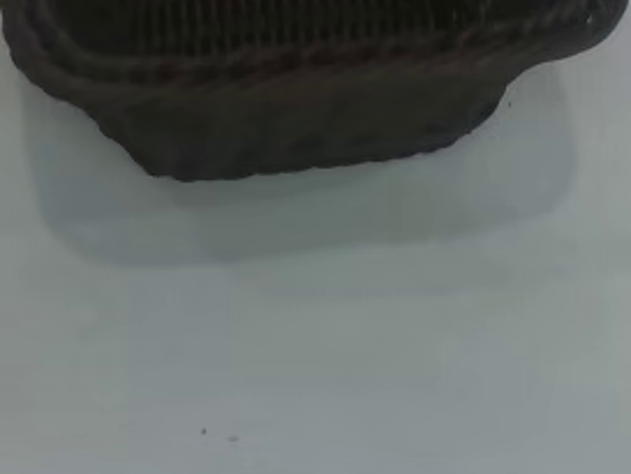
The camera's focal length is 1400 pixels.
Question: Checking: how far is the spot at column 451, row 345 from my camera right now?
Answer: It's 48.7 centimeters away.

Question: What's nearer the camera in this picture, the spot at column 435, row 315 or the spot at column 338, row 72?
Answer: The spot at column 338, row 72 is in front.

Question: Estimate depth: the spot at column 597, row 102.
Answer: Close to 54.6 centimeters.

Question: Give the depth of the spot at column 350, row 343 relative to the camera.
Answer: Roughly 48.4 centimeters from the viewpoint.

Question: The spot at column 176, row 262: less than 20 centimeters from camera? Yes or no?
Answer: no

Question: What distance is there between the spot at column 350, row 343 and the spot at column 435, row 315?
Answer: Approximately 3.2 centimeters.

Question: What's the camera depth reading for the spot at column 444, row 112?
Answer: It's 47.6 centimeters away.

Question: The spot at column 444, row 112 and the spot at column 451, row 345: distance?
Answer: My estimate is 8.1 centimeters.

